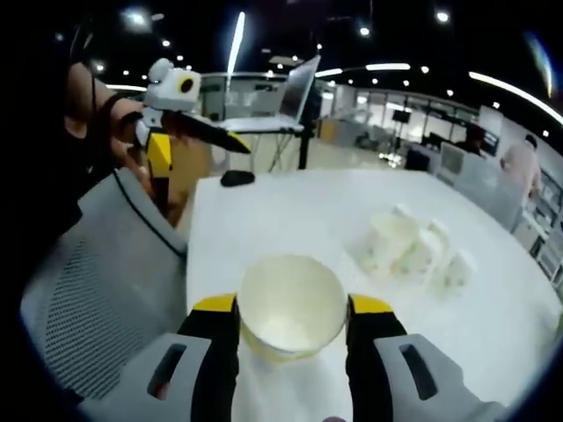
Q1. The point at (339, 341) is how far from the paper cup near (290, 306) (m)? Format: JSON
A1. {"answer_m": 0.13}

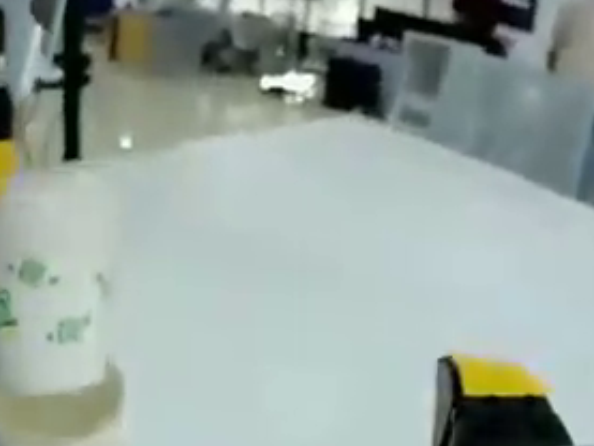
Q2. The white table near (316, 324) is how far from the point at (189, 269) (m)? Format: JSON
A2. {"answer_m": 0.15}

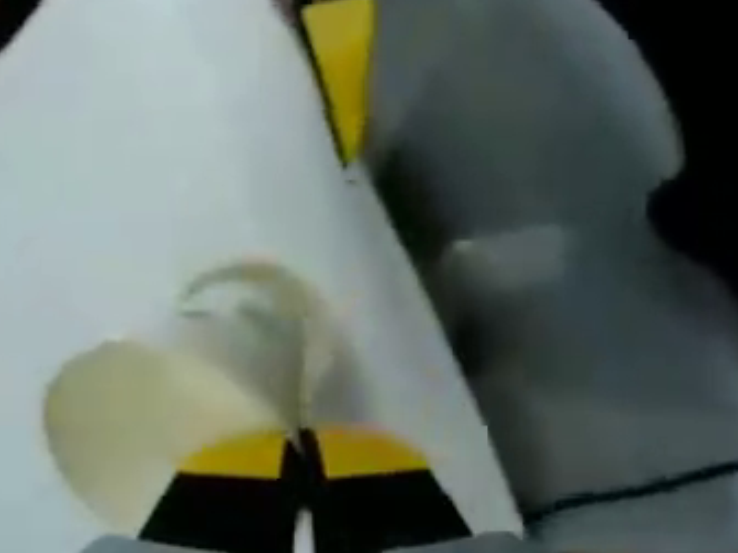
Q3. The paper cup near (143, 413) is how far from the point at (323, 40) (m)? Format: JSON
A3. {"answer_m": 0.11}

